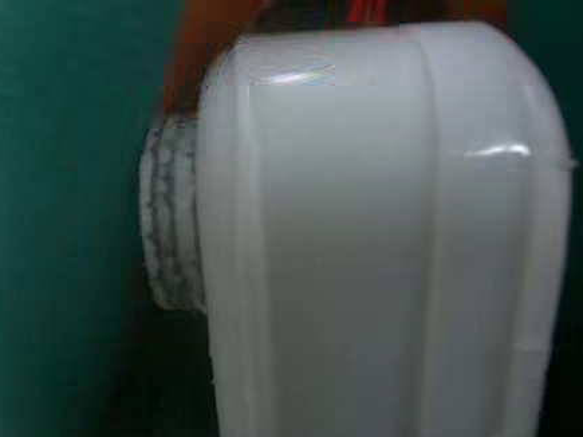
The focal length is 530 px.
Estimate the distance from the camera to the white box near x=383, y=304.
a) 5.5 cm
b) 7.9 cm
a
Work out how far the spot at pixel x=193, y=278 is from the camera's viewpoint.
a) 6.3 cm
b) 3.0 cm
a
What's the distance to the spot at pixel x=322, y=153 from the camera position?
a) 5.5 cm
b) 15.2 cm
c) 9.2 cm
a
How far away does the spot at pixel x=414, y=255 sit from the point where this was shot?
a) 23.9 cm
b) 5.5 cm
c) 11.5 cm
b
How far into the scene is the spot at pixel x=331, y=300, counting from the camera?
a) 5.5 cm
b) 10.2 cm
a
